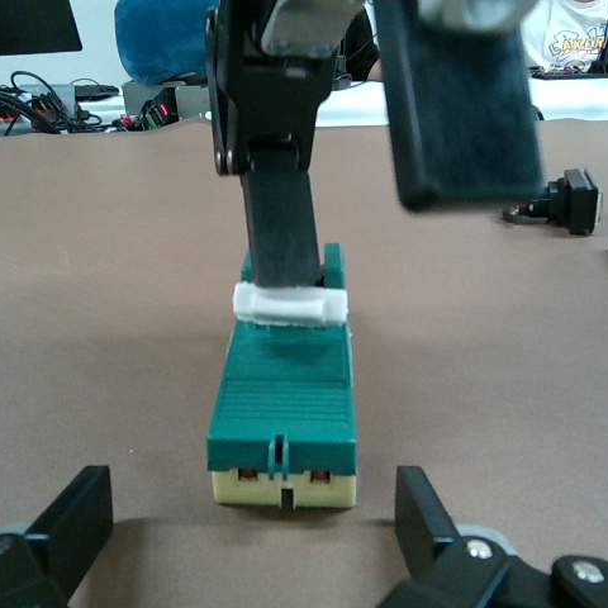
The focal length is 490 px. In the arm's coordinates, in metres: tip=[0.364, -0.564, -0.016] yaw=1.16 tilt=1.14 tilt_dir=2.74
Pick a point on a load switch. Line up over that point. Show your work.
Load switch: at (285, 411)
Where the gripper would land: (253, 495)
Error right in the picture ≈ 0.012 m
Error up in the picture ≈ 0.002 m
Picture right, in the arm's axes = (cos(yaw), sin(yaw)) = (cos(1.16), sin(1.16)) = (0.399, 0.917)
Picture up, in the arm's axes = (-sin(yaw), cos(yaw)) = (-0.917, 0.399)
Move = error right · picture right + error up · picture up = 0.012 · (0.399, 0.917) + 0.002 · (-0.917, 0.399) = (0.003, 0.012) m
New position = tip + move = (0.364, -0.564) + (0.003, 0.012) = (0.367, -0.552) m
Length of the move = √(0.003² + 0.012²) = 0.012 m
Lined up before the move (within 0.02 m)? 0.012 < 0.02, so yes
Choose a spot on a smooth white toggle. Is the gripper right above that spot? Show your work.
Smooth white toggle: at (290, 304)
Where the gripper would land: (253, 495)
Error right in the picture ≈ 0.015 m
Error up in the picture ≈ 0.039 m
Picture right, in the arm's axes = (cos(yaw), sin(yaw)) = (cos(1.16), sin(1.16)) = (0.399, 0.917)
Picture up, in the arm's axes = (-sin(yaw), cos(yaw)) = (-0.917, 0.399)
Move = error right · picture right + error up · picture up = 0.015 · (0.399, 0.917) + 0.039 · (-0.917, 0.399) = (-0.030, 0.029) m
New position = tip + move = (0.364, -0.564) + (-0.030, 0.029) = (0.334, -0.535) m
Length of the move = √((-0.030)² + 0.029²) = 0.042 m
Lined up (within 0.02 m)? 0.042 ≥ 0.02, so no
